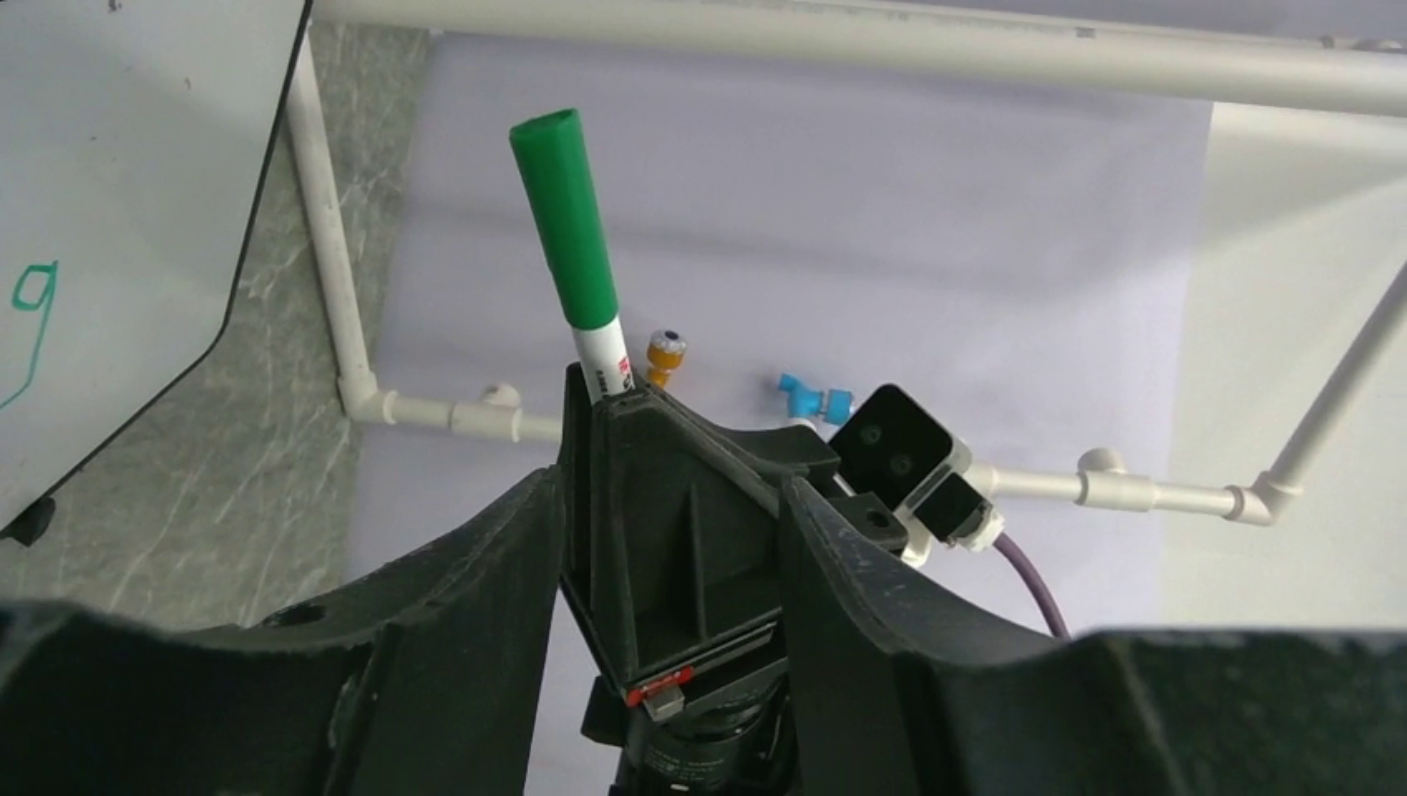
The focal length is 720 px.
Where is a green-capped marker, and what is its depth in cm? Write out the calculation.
Pixel: (564, 216)
Edges: (548, 264), (604, 247)
Span in pixels = √((604 - 548)² + (264 - 247)²) = 59 px
Real span ≈ 1.0 cm
Distance from the camera = focal length × real span / span in pixels = 720 × 1.0 / 59 = 12.2 cm
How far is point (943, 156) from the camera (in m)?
0.807
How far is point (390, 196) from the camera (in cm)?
75.8
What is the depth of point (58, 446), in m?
0.360
